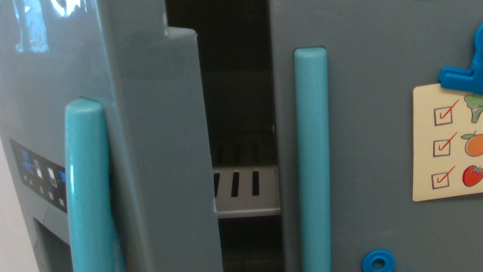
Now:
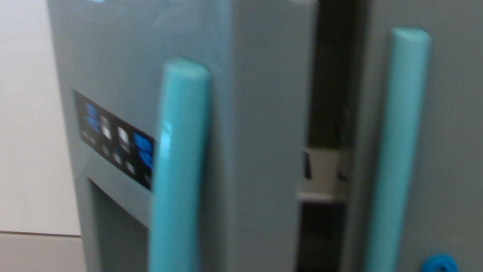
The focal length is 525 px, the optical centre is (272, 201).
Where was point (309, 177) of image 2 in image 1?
[257, 194]
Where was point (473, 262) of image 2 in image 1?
[410, 254]
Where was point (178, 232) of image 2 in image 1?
[97, 256]
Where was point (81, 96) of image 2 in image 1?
[16, 143]
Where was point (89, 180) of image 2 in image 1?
[34, 219]
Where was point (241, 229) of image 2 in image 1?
[158, 246]
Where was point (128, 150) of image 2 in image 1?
[57, 187]
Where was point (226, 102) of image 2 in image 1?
[120, 132]
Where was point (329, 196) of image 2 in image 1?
[273, 209]
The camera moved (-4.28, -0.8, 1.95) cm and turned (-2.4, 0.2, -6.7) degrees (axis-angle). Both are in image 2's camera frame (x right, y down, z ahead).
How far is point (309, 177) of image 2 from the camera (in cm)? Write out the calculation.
In image 1: (257, 194)
Lens distortion: small
Corrected for the turn = (257, 194) rotated by (2.4, -0.2, 6.7) degrees = (257, 170)
Parallax in x = 257 − 309 = -52 px
Pixels from centre = 257 − 272 = -15 px
Depth = (focal length × move right − pixels from centre × move ahead) ÷ parallax = (525 × (-4.28) − (-15) × 1.95) ÷ (-52) = (-2247 − (-29.25)) ÷ (-52) = -2217.75 ÷ (-52) = 42.6 cm
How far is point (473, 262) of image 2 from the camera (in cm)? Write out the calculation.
In image 1: (410, 254)
Lens distortion: small
Corrected for the turn = (410, 254) rotated by (2.4, -0.2, 6.7) degrees = (402, 247)
Parallax in x = 402 − 473 = -71 px
Pixels from centre = 402 − 272 = 130 px
Depth = (focal length × move right − pixels from centre × move ahead) ÷ parallax = (525 × (-4.28) − 130 × 1.95) ÷ (-71) = (-2247 − 253.5) ÷ (-71) = -2500.5 ÷ (-71) = 35.2 cm
